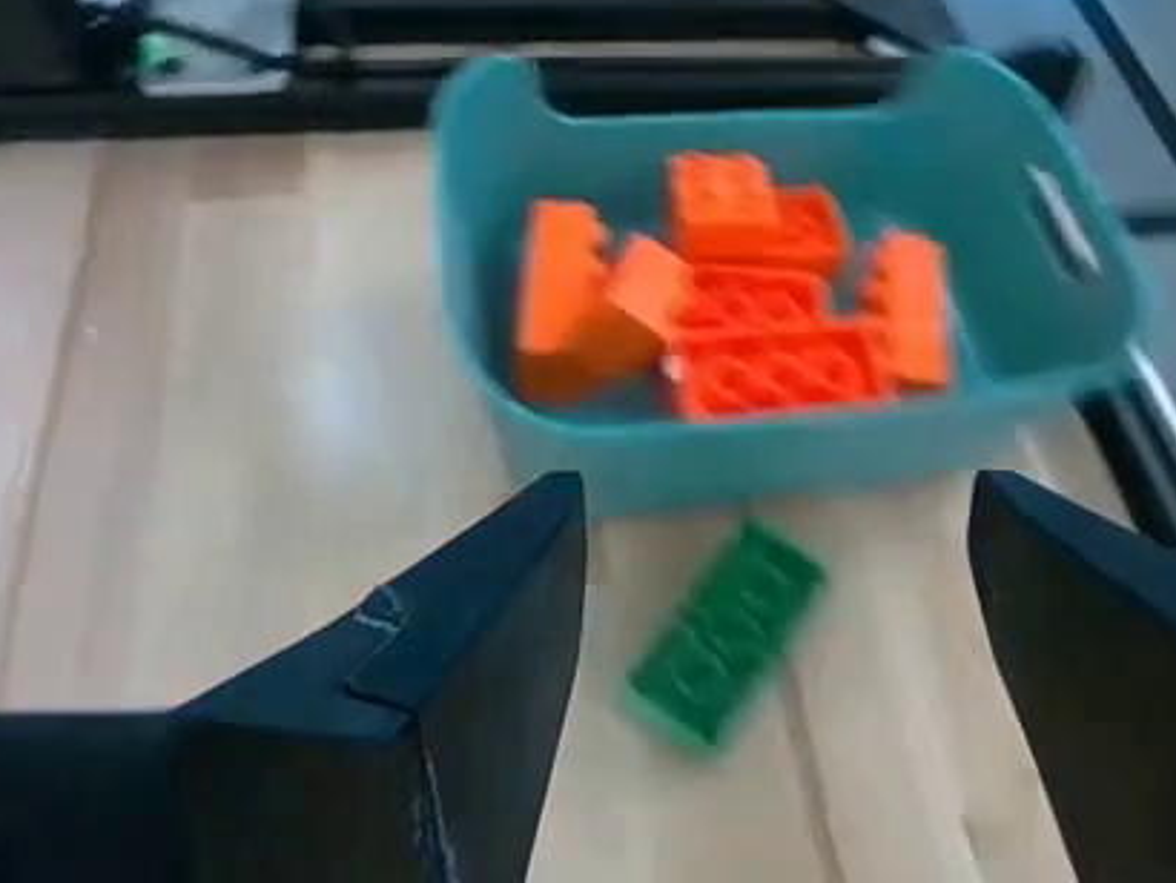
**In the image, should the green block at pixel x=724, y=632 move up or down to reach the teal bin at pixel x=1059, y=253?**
up

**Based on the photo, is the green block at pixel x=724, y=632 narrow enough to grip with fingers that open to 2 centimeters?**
no

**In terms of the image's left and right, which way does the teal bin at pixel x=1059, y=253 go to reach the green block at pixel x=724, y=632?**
left

